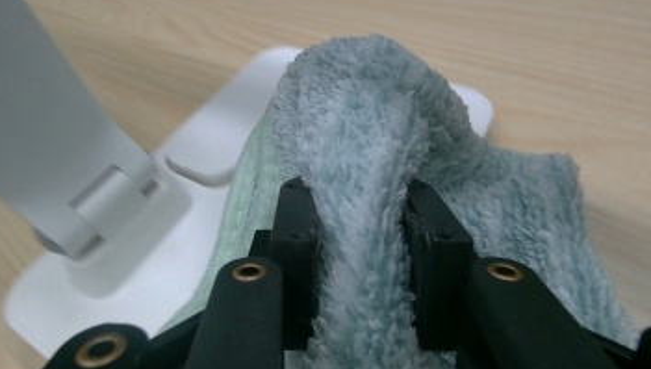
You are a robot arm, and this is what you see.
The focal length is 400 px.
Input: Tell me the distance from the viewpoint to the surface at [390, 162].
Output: 9.0 centimetres.
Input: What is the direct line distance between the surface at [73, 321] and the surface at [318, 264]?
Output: 11.1 centimetres.
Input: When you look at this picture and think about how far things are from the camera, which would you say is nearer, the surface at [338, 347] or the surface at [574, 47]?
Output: The surface at [338, 347].
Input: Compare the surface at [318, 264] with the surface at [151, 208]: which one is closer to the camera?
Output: The surface at [318, 264].
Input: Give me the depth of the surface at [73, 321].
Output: 14.0 centimetres.
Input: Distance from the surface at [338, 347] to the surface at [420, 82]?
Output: 6.1 centimetres.
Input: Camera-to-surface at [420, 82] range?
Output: 9.5 centimetres.
